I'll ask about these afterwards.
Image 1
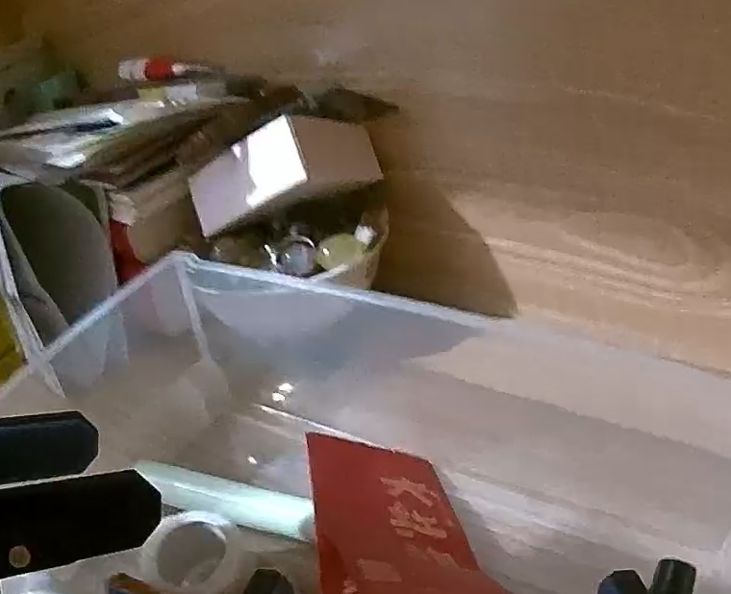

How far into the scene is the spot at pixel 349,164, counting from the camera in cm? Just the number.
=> 30.0
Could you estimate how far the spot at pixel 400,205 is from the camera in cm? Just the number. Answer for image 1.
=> 33.4
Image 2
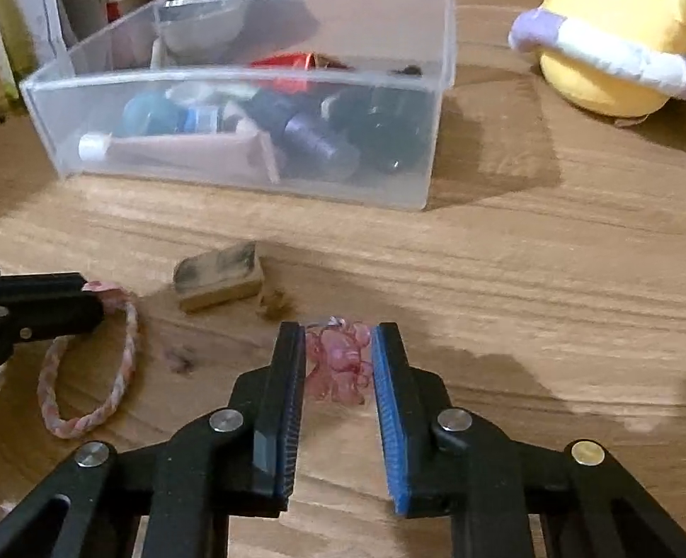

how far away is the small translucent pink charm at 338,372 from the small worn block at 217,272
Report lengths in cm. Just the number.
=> 8.4
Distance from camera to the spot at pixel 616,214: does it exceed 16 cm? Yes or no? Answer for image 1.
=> Yes.
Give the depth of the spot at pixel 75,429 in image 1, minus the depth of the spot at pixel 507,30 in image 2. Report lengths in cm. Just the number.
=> -20.3
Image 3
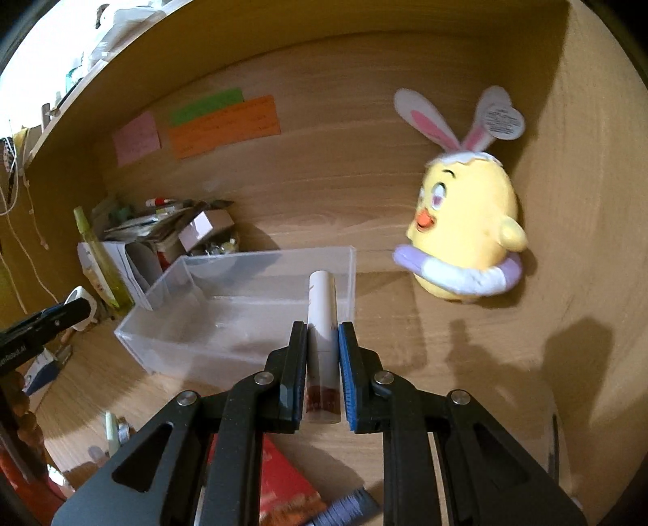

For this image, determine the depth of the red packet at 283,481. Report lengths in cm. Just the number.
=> 12.3
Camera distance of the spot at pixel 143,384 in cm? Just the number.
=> 23.5
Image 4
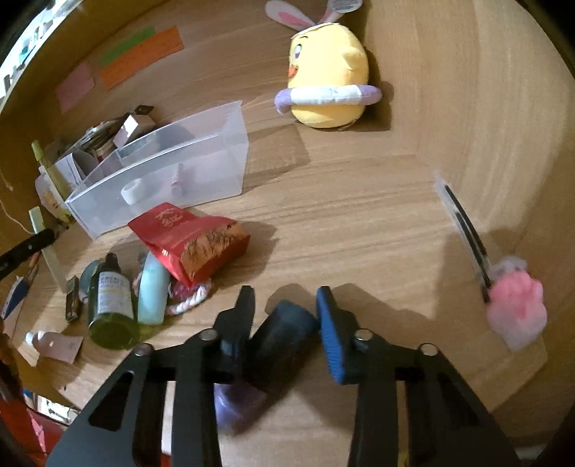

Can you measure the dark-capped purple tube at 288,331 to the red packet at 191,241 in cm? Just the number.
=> 8.5
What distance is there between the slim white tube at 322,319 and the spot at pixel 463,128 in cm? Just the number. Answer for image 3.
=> 34.3
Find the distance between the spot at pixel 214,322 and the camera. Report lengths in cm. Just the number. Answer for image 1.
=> 26.5
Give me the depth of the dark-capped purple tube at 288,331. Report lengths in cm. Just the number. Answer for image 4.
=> 10.1
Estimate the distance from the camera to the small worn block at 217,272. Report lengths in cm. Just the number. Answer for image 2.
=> 18.5
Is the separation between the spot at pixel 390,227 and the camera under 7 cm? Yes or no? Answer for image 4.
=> No.
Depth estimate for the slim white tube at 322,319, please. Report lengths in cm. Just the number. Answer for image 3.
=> 12.1
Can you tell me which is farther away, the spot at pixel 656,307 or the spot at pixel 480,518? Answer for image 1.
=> spot at pixel 656,307
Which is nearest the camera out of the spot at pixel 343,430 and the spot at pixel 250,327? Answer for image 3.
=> spot at pixel 343,430
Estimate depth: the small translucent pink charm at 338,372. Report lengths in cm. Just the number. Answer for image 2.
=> 12.7
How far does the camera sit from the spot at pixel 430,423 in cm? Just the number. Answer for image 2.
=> 8.1
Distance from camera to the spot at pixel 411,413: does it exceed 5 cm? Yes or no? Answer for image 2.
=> Yes.
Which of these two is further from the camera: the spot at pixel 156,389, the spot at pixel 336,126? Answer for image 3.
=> spot at pixel 336,126
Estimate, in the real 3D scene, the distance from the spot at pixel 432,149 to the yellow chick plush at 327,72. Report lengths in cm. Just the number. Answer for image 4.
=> 16.2
